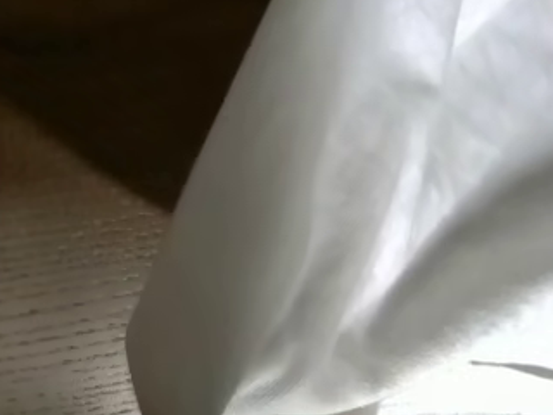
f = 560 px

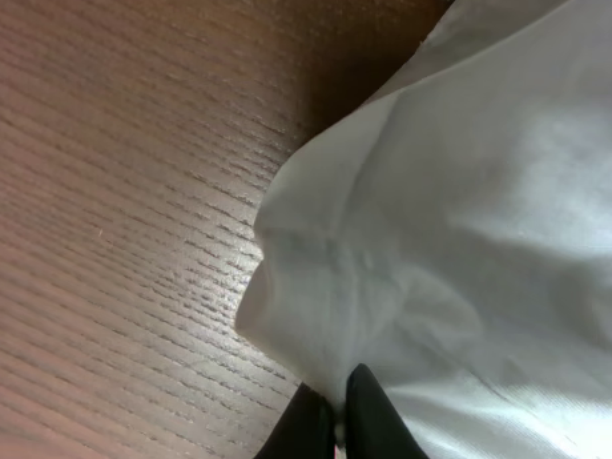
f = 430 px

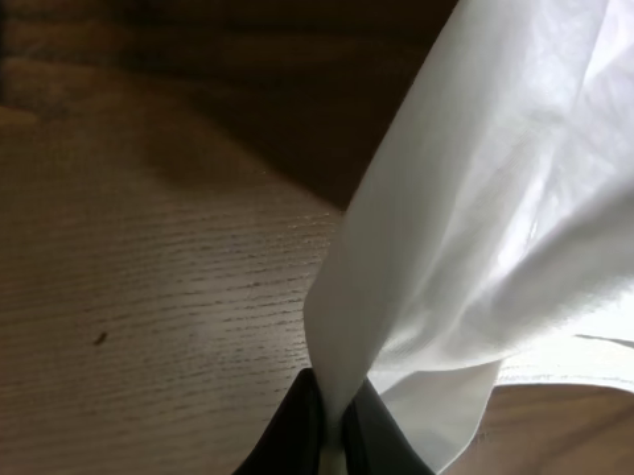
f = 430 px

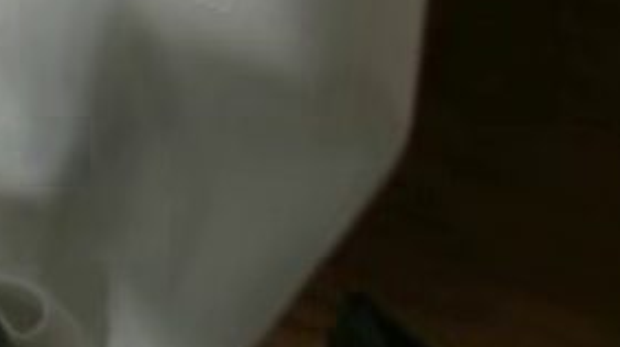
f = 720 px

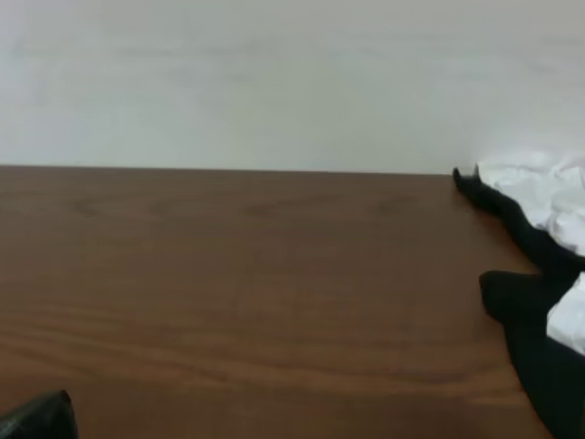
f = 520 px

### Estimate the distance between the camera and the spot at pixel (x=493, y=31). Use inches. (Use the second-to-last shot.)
5

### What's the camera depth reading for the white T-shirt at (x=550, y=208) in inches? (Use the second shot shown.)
4

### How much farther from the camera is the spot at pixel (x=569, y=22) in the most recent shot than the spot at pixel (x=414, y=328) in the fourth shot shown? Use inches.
14

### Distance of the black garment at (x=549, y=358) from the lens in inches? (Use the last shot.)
13

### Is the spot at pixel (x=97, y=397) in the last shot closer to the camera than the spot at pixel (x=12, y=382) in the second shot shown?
no

